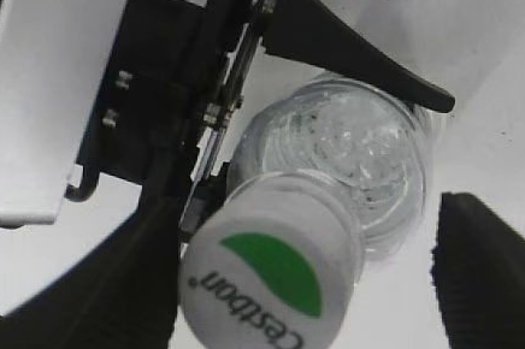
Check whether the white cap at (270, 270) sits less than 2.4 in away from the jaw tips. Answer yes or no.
yes
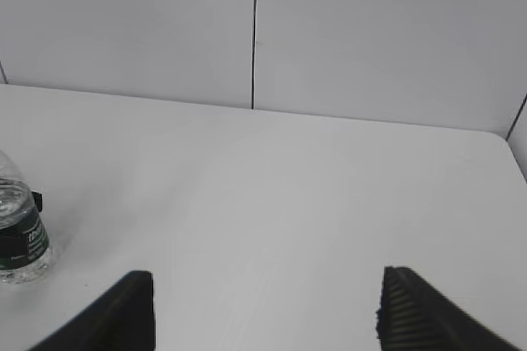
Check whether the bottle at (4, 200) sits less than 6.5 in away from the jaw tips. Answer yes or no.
no
